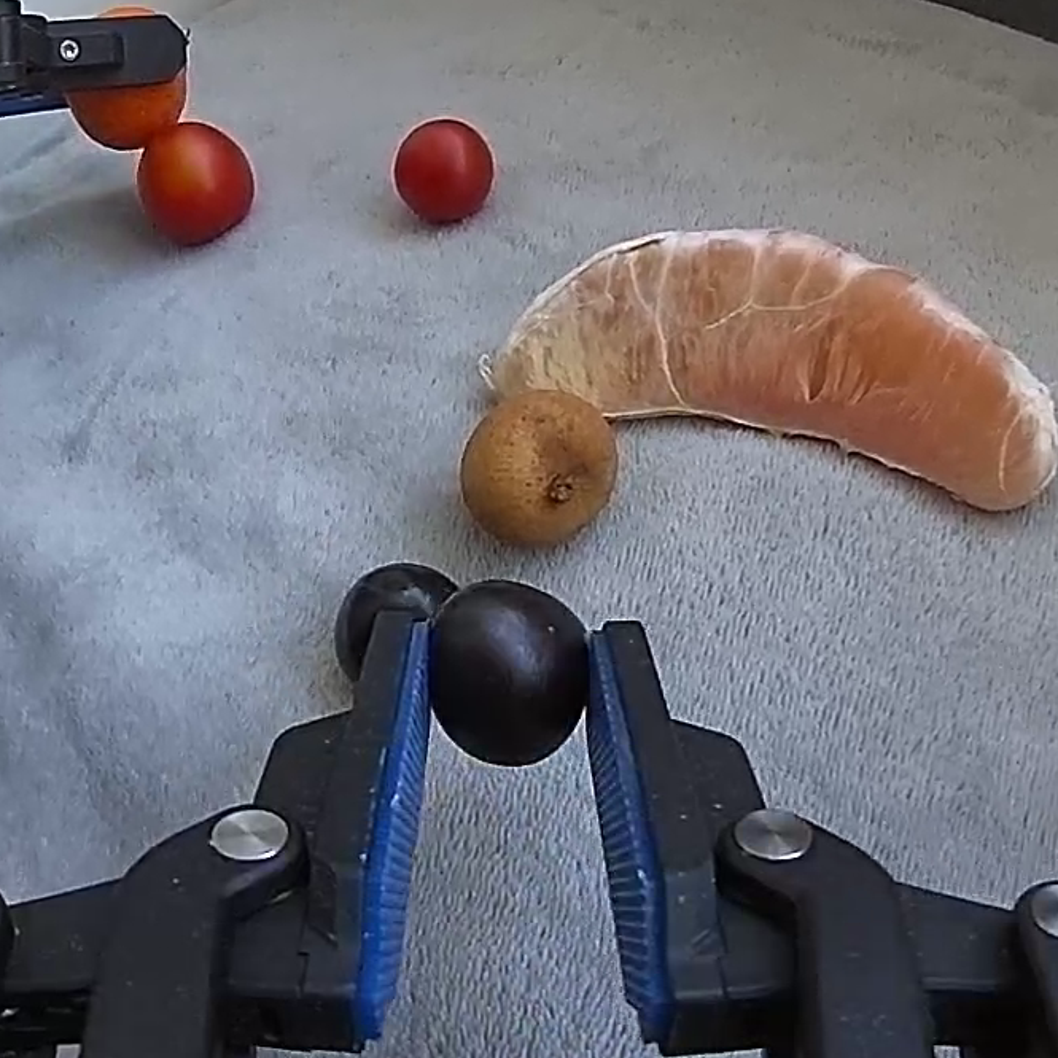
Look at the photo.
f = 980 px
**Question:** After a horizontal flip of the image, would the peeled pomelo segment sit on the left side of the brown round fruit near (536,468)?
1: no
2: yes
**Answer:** 2: yes

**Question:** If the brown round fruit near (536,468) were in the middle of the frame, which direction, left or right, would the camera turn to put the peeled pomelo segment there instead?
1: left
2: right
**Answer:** 2: right

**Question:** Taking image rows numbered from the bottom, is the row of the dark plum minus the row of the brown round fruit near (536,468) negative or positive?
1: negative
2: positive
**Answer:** 1: negative

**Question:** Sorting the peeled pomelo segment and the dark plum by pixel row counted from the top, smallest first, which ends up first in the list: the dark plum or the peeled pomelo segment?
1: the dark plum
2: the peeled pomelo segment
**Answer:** 2: the peeled pomelo segment

